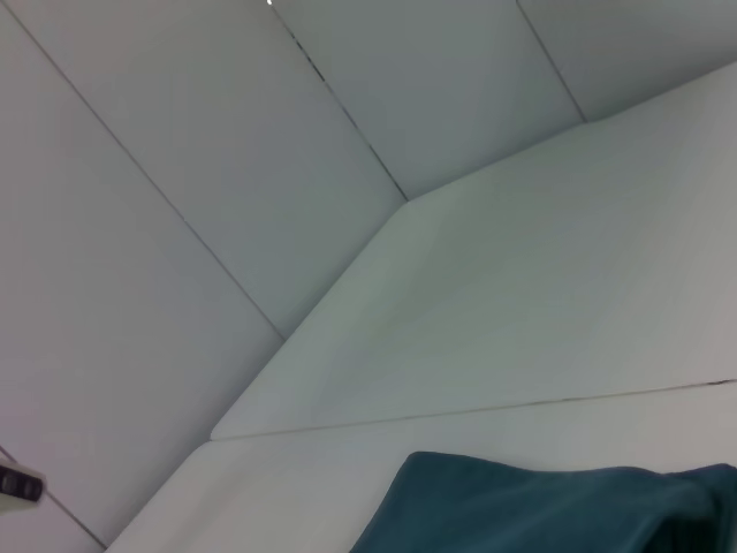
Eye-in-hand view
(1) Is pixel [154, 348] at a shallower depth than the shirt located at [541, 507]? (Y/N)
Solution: N
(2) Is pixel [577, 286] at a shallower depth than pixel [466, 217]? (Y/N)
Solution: Y
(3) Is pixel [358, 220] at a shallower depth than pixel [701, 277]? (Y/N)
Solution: N
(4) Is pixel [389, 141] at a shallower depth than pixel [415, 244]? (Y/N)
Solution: N
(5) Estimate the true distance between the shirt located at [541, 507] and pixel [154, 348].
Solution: 661 millimeters
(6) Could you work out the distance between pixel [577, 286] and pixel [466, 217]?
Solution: 381 millimeters
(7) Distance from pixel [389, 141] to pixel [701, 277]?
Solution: 759 millimeters
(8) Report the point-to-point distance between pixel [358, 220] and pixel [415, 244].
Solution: 191 millimeters
